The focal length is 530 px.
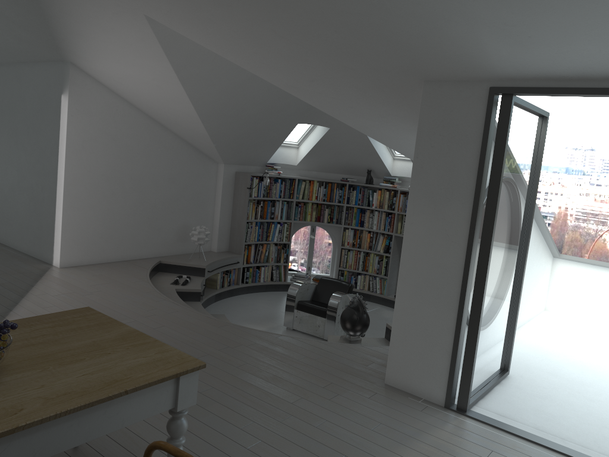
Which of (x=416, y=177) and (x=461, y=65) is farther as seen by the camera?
(x=416, y=177)

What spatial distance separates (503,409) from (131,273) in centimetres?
480

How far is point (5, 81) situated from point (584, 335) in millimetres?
8452

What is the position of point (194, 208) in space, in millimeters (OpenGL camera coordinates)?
(-1767, 66, -8442)

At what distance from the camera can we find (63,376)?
216 cm

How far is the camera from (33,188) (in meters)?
7.18

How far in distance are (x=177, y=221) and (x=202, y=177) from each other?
0.82 metres

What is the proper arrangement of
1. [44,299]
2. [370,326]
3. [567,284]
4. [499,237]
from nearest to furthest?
[44,299] → [567,284] → [370,326] → [499,237]

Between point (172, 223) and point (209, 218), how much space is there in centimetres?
75

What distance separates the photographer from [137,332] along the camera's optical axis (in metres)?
2.73

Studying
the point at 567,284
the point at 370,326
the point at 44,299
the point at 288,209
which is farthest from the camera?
the point at 288,209

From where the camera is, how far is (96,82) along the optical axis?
683 centimetres

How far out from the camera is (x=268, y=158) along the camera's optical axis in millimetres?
8987

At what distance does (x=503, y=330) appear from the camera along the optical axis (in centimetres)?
1258

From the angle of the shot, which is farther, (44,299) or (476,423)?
(44,299)

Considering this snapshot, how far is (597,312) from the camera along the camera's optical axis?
687 centimetres

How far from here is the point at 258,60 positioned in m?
4.73

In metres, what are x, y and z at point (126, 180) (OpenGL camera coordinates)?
(-2.50, 0.46, -7.39)

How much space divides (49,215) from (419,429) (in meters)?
5.50

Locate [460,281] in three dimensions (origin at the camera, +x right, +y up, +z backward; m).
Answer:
(1.16, -0.51, -3.93)

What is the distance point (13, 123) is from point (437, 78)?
6223 mm

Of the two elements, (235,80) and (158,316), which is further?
(235,80)

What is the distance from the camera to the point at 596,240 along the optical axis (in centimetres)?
1879
